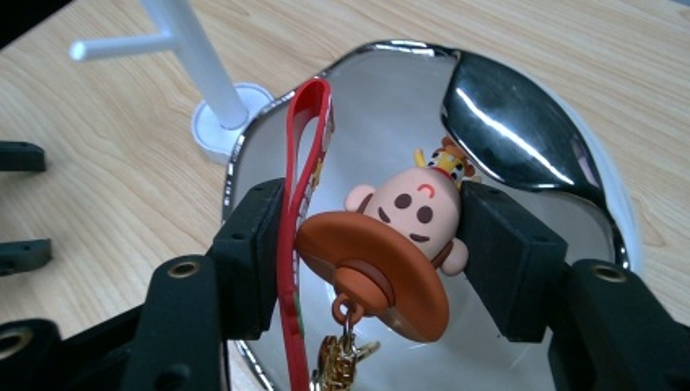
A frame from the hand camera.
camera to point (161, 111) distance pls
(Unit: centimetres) approximately 26.8 centimetres
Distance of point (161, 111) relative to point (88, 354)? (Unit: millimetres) approximately 244 millimetres
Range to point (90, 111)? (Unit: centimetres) approximately 28.0 centimetres
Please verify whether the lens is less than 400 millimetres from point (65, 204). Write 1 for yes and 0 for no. 1
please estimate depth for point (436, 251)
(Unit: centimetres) approximately 8.6 centimetres
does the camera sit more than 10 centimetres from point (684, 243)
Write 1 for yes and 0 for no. 1
